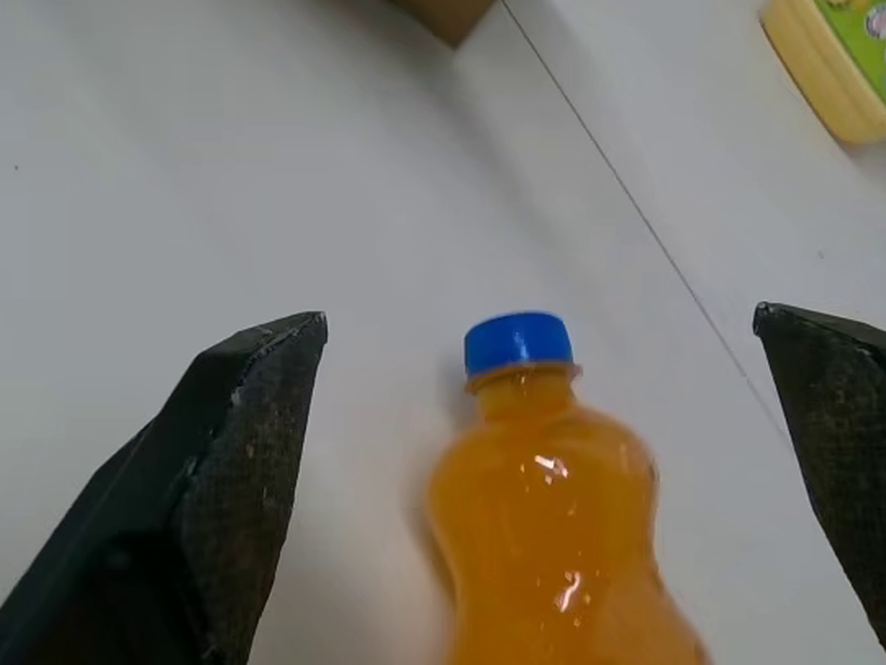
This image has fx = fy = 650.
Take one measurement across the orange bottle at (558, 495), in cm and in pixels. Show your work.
Actual size ≈ 5.6 cm
Edges: (428, 514), (657, 482)
Size in the image = √((657 - 428)² + (514 - 482)²) = 231 px
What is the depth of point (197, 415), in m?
0.07
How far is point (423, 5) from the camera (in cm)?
25.2
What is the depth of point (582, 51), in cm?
32.4
